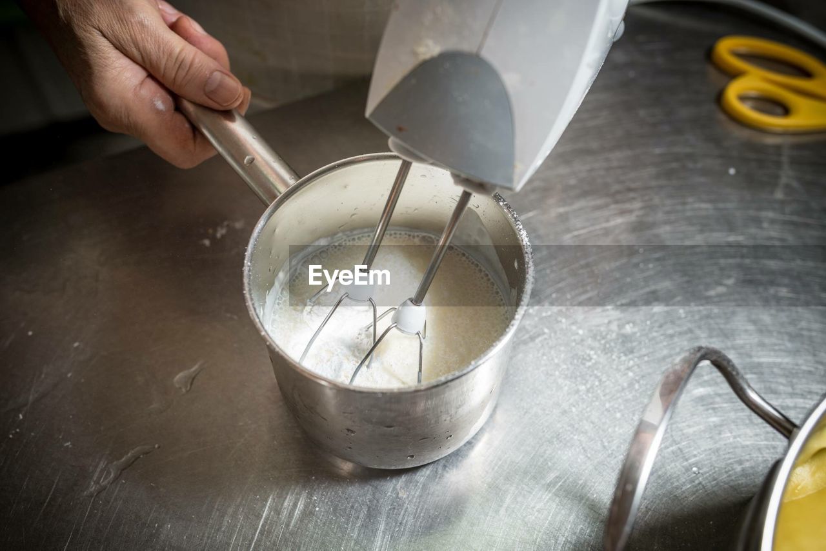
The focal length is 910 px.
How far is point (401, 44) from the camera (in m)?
0.360
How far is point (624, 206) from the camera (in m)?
0.615
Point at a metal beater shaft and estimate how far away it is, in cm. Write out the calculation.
Pixel: (369, 252)
Opposite edges: (300, 362), (410, 162)
Size in pixels = sqrt((410 - 300)**2 + (362 - 162)**2) = 228 px
True size ~ 11.1 cm
Distance = focal length * true size / size in pixels = 910 * 11.1 / 228 = 44.3 cm
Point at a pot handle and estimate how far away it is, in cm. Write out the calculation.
Pixel: (242, 150)
Opposite edges: (179, 97), (286, 189)
Size in pixels = sqrt((286 - 179)**2 + (189 - 97)**2) = 141 px
True size ~ 7.5 cm
Distance = focal length * true size / size in pixels = 910 * 7.5 / 141 = 48.4 cm
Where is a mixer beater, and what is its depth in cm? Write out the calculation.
Pixel: (410, 306)
Opposite edges: (350, 382), (464, 189)
Size in pixels = sqrt((464 - 350)**2 + (382 - 189)**2) = 224 px
True size ~ 11.1 cm
Distance = focal length * true size / size in pixels = 910 * 11.1 / 224 = 45.1 cm
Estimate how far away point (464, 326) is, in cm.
49.4
